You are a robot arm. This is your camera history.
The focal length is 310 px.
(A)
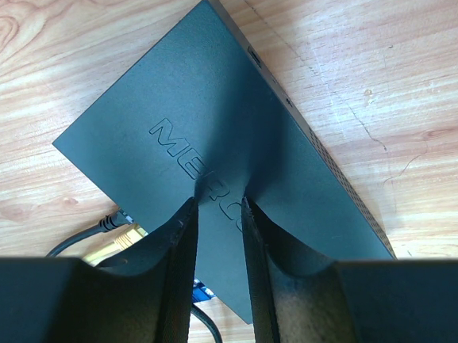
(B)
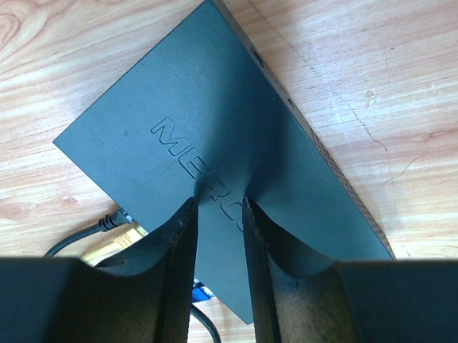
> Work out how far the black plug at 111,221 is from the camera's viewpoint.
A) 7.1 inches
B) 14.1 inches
A) 7.1 inches
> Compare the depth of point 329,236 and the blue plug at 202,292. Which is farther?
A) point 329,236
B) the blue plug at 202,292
B) the blue plug at 202,292
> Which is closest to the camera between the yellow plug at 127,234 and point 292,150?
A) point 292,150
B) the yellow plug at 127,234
A) point 292,150
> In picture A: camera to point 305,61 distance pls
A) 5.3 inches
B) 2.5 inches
A) 5.3 inches
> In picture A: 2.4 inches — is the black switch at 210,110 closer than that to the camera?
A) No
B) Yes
A) No
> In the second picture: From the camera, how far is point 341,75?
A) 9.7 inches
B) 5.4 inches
B) 5.4 inches
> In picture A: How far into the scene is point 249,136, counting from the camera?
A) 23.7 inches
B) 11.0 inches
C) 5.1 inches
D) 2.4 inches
C) 5.1 inches
